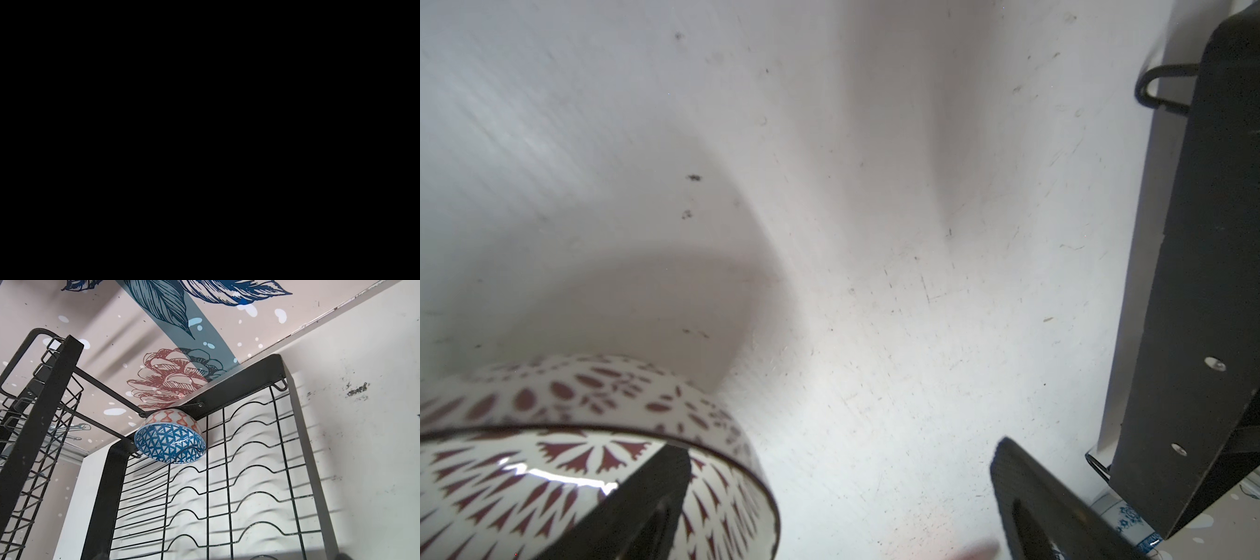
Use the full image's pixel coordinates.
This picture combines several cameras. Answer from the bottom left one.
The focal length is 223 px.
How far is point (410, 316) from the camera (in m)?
0.291
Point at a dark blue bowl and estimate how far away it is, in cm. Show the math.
Pixel: (169, 438)
Endpoints: (133, 436), (201, 436)
Span in the image = 201 − 133 = 68 px
Actual span ≈ 10.8 cm
Depth = focal length × actual span ÷ span in the image = 223 × 10.8 ÷ 68 = 35.4 cm
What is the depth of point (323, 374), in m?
0.331
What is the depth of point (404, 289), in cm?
31.0
